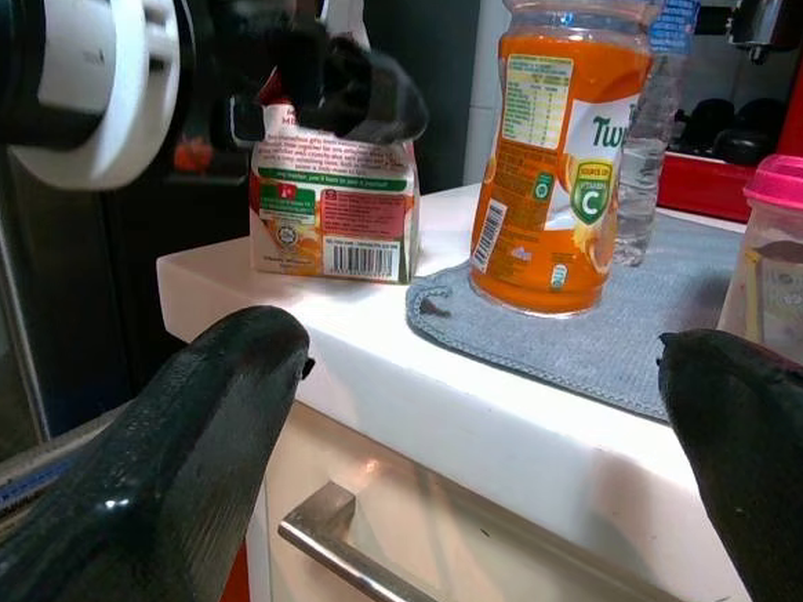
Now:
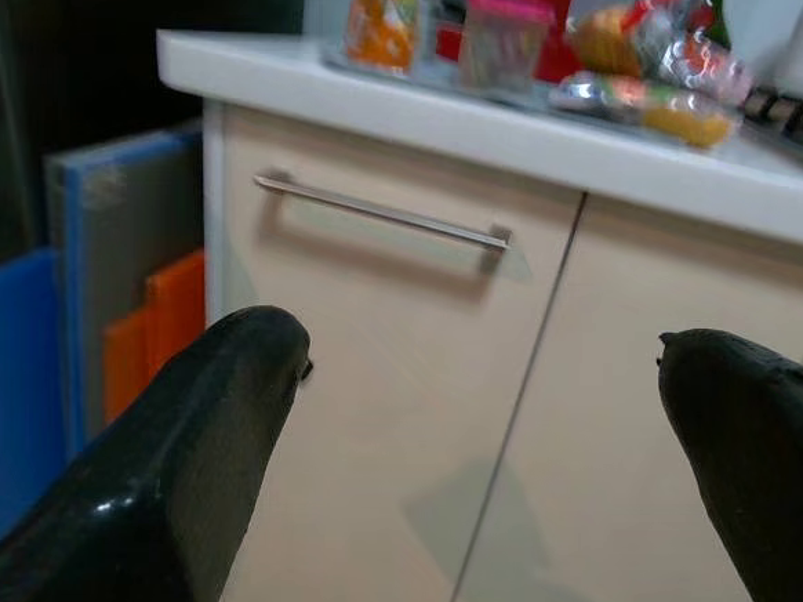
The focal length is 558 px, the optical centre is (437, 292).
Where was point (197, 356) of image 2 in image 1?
on the gripper
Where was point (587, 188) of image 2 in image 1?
out of view
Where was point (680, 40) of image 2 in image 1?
out of view
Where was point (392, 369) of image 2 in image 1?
out of view
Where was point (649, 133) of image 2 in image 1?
out of view
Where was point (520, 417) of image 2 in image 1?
out of view
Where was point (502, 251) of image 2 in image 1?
out of view
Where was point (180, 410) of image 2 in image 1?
on the gripper
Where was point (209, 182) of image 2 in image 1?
hidden
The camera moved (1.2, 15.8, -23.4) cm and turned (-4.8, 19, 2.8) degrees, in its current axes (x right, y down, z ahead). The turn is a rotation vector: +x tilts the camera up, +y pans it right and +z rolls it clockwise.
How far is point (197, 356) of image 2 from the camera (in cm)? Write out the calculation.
In image 1: it moves with the camera, so can't triangulate
Estimated depth ≈ 7.6 cm
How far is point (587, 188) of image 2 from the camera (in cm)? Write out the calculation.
In image 1: out of view, so can't triangulate
Estimated depth ≈ 38.0 cm
